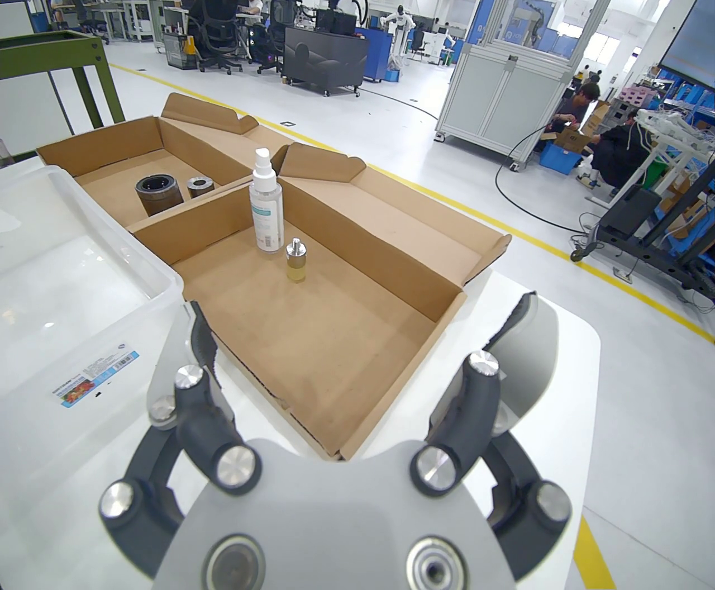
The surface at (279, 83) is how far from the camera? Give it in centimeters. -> 354.5 cm
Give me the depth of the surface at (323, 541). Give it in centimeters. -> 4.6 cm
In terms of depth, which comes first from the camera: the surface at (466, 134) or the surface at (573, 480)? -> The surface at (573, 480)
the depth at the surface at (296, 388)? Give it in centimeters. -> 27.6 cm
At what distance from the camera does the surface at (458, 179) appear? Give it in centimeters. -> 216.3 cm
